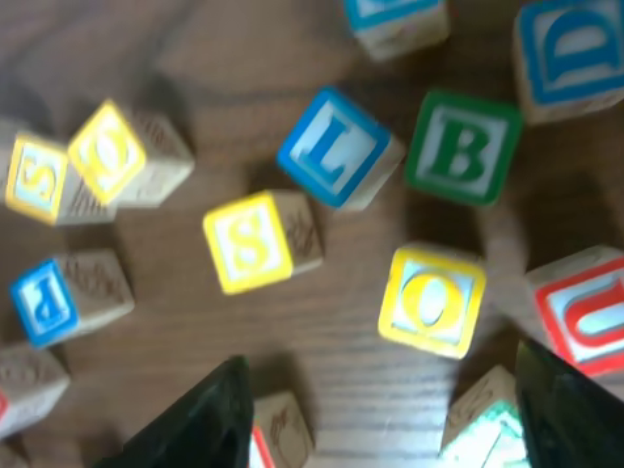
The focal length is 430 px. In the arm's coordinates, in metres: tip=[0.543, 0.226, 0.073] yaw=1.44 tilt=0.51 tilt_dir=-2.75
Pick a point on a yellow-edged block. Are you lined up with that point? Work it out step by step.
Yellow-edged block: pixel (437, 277)
Spot straight below the gripper: (408, 338)
Gap right in the picture ≈ 0.010 m
Gap up in the picture ≈ 0.021 m
Picture right, in the arm's axes = (cos(yaw), sin(yaw)) = (cos(1.44), sin(1.44)) = (0.130, 0.991)
Picture up, in the arm's axes = (-sin(yaw), cos(yaw)) = (-0.991, 0.130)
Move = gap right * picture right + gap up * picture up = 0.010 * (0.130, 0.991) + 0.021 * (-0.991, 0.130) = (-0.020, 0.013) m
Target = tip + move = (0.543, 0.226) + (-0.020, 0.013) = (0.523, 0.239) m
Distance to move = sqrt((-0.020)^2 + 0.013^2) = 0.024 m
Lined up (within 0.02 m)? 0.024 >= 0.02, so no
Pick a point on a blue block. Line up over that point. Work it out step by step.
Blue block: pixel (47, 311)
Spot straight below the gripper: (408, 338)
Gap right in the picture ≈ -0.153 m
Gap up in the picture ≈ 0.000 m
Picture right, in the arm's axes = (cos(yaw), sin(yaw)) = (cos(1.44), sin(1.44)) = (0.130, 0.991)
Picture up, in the arm's axes = (-sin(yaw), cos(yaw)) = (-0.991, 0.130)
Move = gap right * picture right + gap up * picture up = -0.153 * (0.130, 0.991) + 0.000 * (-0.991, 0.130) = (-0.020, -0.152) m
Target = tip + move = (0.543, 0.226) + (-0.020, -0.152) = (0.523, 0.074) m
Distance to move = sqrt((-0.020)^2 + (-0.152)^2) = 0.153 m
Lined up before the move (within 0.02 m)? 0.153 >= 0.02, so no
